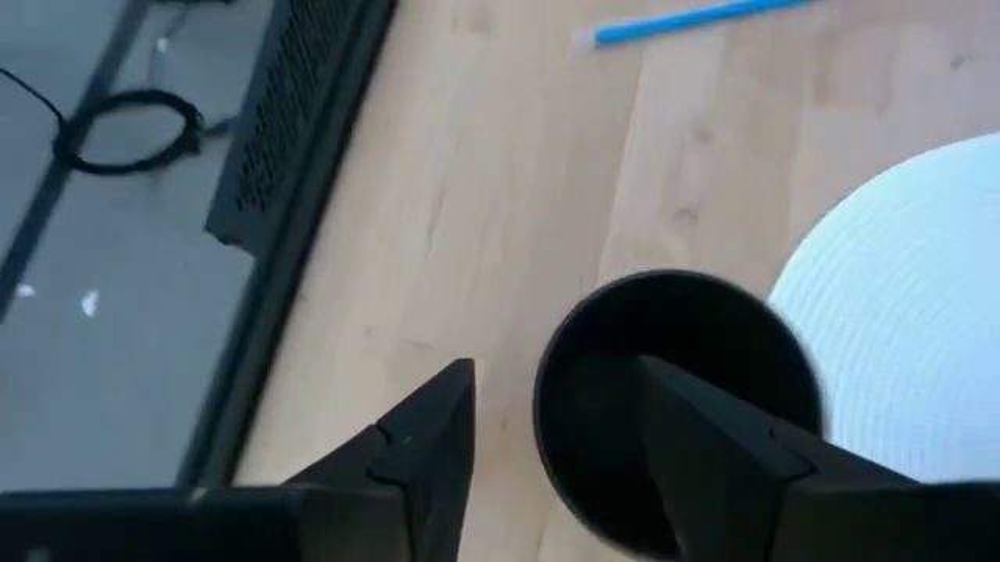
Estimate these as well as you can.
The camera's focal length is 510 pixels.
Prompt: How far the fingers are from the blue straw in millimetres?
Response: about 260 mm

